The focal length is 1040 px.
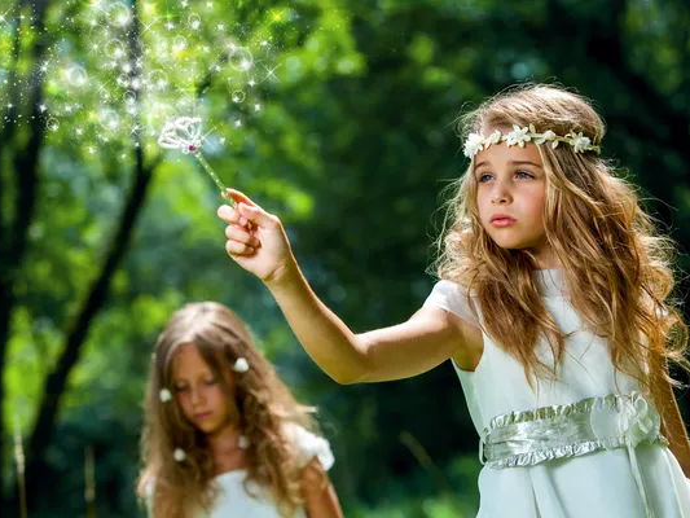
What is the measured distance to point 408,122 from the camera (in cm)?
1071

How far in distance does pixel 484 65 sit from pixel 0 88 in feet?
22.6

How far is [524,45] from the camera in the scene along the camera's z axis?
31.3 feet

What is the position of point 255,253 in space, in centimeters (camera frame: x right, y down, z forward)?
(-16, -1, 188)

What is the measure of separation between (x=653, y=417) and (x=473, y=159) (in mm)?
715

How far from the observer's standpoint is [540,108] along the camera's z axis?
2.43m

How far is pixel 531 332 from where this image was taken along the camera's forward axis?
2.25 meters

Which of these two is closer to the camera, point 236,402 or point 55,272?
point 236,402

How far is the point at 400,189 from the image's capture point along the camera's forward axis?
1133 centimetres

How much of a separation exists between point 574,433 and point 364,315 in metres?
10.7

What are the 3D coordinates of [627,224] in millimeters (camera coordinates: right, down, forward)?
(664, -81, 2436)

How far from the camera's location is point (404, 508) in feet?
36.9

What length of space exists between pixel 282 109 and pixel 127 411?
19.6 ft

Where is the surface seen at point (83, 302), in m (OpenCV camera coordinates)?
(-2.09, 0.35, 8.30)

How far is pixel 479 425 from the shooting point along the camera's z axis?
2.37 m

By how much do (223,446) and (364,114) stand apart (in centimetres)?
795

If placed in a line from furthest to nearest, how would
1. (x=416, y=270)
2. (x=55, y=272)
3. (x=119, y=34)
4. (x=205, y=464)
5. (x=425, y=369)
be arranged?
(x=416, y=270) > (x=55, y=272) > (x=205, y=464) > (x=119, y=34) > (x=425, y=369)

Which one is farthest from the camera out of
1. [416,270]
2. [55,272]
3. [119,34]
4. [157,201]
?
[157,201]

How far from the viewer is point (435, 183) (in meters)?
10.8

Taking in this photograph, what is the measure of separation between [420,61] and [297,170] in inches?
74.9

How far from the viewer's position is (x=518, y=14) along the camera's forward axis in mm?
9643

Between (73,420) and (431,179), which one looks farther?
(73,420)
